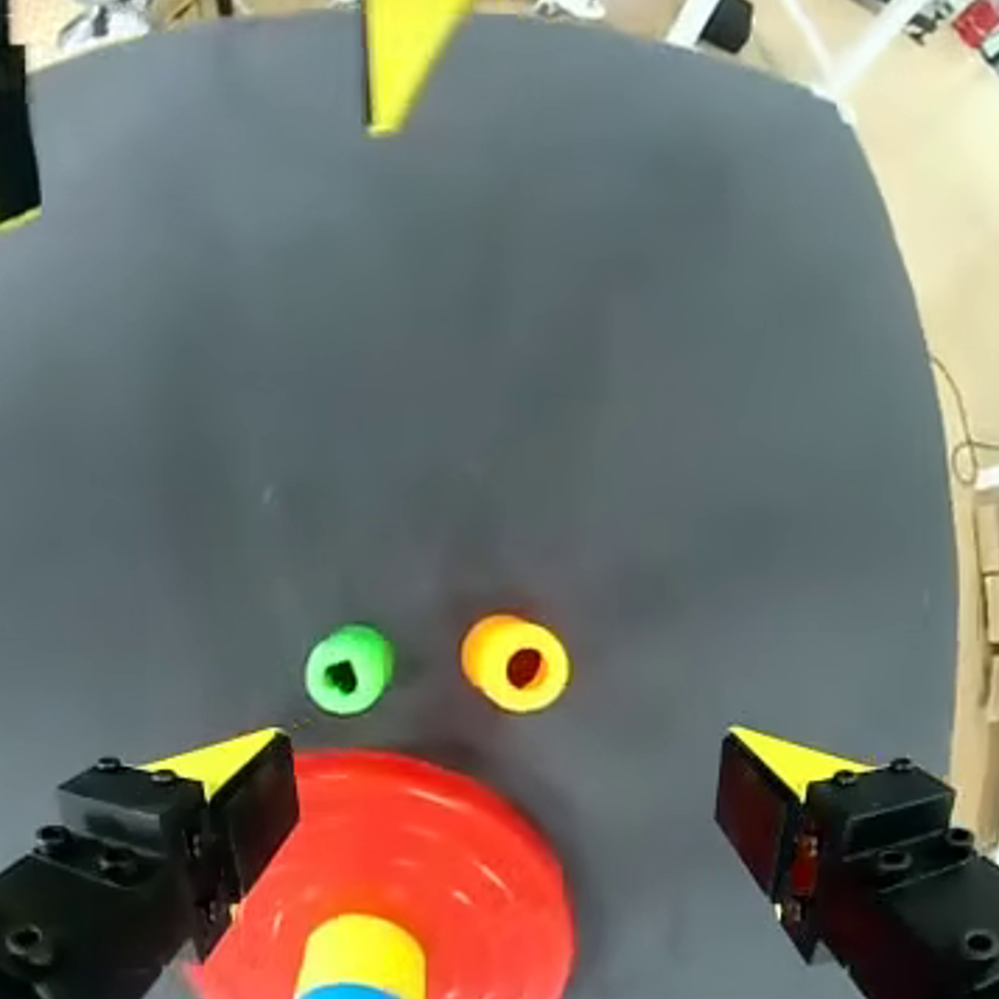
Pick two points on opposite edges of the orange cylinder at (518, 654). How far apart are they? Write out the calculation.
Real span ≈ 2.7 cm
Opposite edges: (495, 701), (533, 626)
Span in pixels = sqrt((533 - 495)^2 + (701 - 626)^2) = 84 px
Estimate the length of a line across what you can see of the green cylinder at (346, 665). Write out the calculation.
Real span ≈ 2.5 cm
Opposite edges: (321, 640), (379, 698)
Span in pixels = sqrt((379 - 321)^2 + (698 - 640)^2) = 82 px
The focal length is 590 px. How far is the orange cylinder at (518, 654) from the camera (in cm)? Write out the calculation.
Distance = focal length * real span / span in pixels = 590 * 2.7 / 84 = 19.0 cm
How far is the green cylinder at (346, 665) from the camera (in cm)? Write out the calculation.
Distance = focal length * real span / span in pixels = 590 * 2.5 / 82 = 18.0 cm
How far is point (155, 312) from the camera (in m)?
0.224
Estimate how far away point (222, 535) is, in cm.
21.9
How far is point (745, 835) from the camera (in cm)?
8.9
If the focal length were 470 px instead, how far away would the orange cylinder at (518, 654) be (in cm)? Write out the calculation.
Distance = focal length * real span / span in pixels = 470 * 2.7 / 84 = 15.1 cm
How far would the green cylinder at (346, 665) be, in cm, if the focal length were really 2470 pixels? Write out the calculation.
Distance = focal length * real span / span in pixels = 2470 * 2.5 / 82 = 75.3 cm
